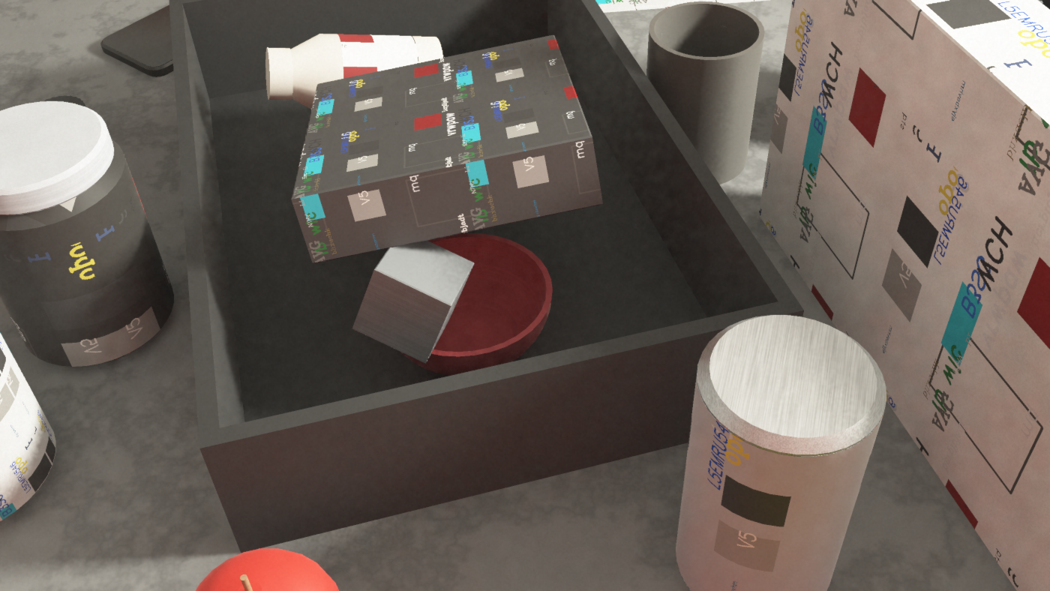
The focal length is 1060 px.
> If I'm looking through this camera, how far away is the jar at pixel (75,239)? Give it in centimeters. No need to be exact. Just the number.
50
> Which has more distance from the camera: the can at pixel (775,454) or the mug at pixel (709,82)?
mug
> Does the cube at pixel (412,297) fall at a range of less than 20 cm from the camera?
No.
> Estimate the camera's range to the spot at pixel (799,136). Give it in centimeters. No need to be exact. Just the number.
55
> Report the depth value at the spot at pixel (8,294). Give it in centimeters. No need to be exact. Just the number.
52
> Identify the one closer to the camera: the spot at pixel (799,381) or the spot at pixel (335,529).
spot at pixel (799,381)
